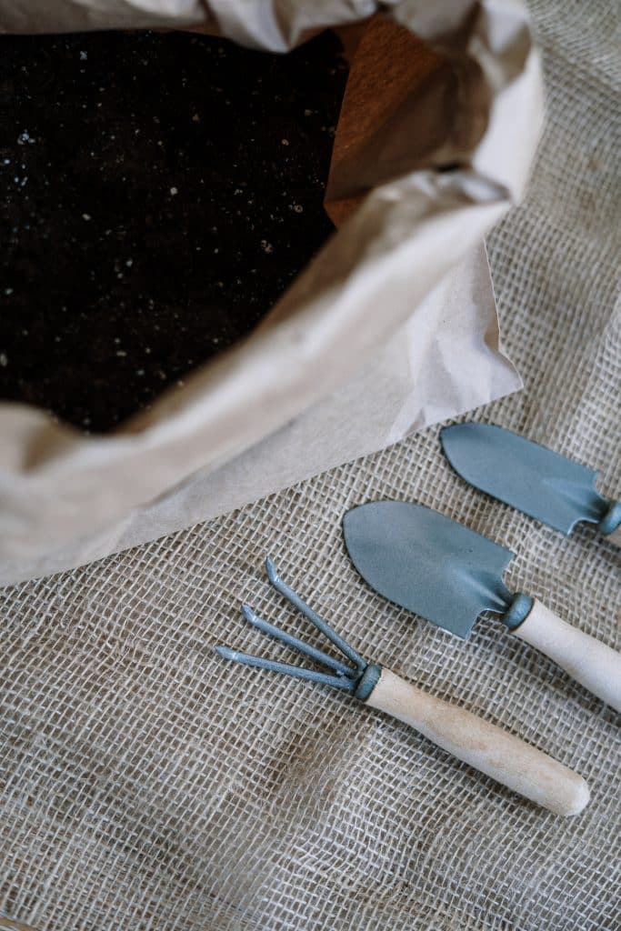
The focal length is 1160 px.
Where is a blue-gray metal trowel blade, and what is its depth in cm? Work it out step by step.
Position in the image: (525, 475)
Edges: (440, 432), (605, 514)
Apparent size = √((605 − 440)² + (514 − 432)²) = 184 px
True size ≈ 9.7 cm
Depth = focal length × true size / apparent size = 1160 × 9.7 / 184 = 61.2 cm
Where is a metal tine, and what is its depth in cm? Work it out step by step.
Position in the image: (286, 669)
Edges: (215, 649), (354, 686)
Apparent size = √((354 − 215)² + (686 − 649)²) = 144 px
True size ≈ 7.2 cm
Depth = focal length × true size / apparent size = 1160 × 7.2 / 144 = 58.0 cm
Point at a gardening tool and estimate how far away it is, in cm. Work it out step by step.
Position in the image: (422, 713)
Edges: (243, 613), (584, 803)
Apparent size = √((584 − 243)² + (803 − 613)²) = 390 px
True size ≈ 19.1 cm
Depth = focal length × true size / apparent size = 1160 × 19.1 / 390 = 56.8 cm
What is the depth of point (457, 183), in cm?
44.9
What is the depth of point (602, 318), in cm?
62.8
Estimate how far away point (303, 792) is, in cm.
57.4
